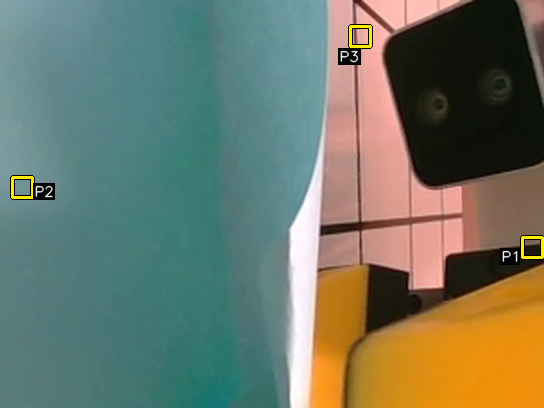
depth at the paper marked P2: 11.8 centimetres
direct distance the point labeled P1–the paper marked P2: 11.0 centimetres
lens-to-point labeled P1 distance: 16.1 centimetres
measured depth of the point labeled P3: 32.8 centimetres
